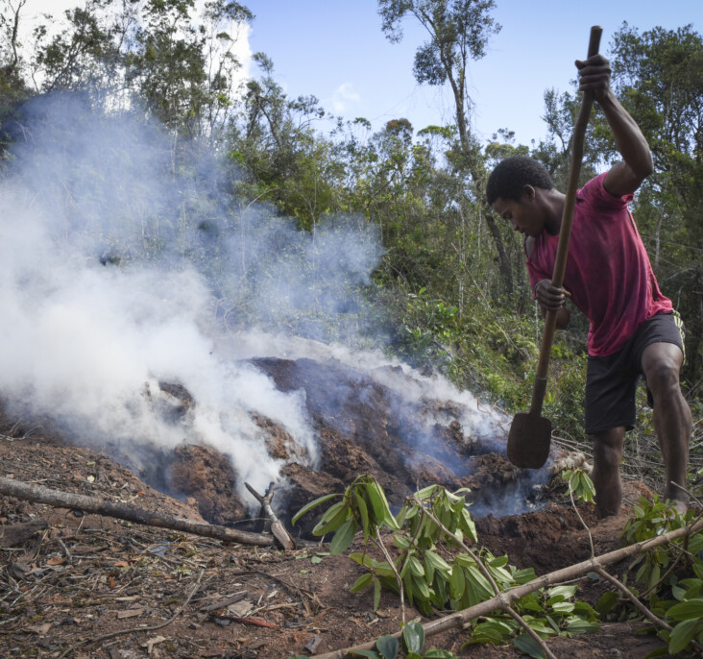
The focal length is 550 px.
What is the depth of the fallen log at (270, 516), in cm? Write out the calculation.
Edge pixels: (248, 483), (285, 550)
Real size ≈ 37.6 cm
Apparent size = sqrt((285 - 248)^2 + (550 - 483)^2) = 77 px
Depth = focal length * real size / apparent size = 550 * 37.6 / 77 = 268.6 cm
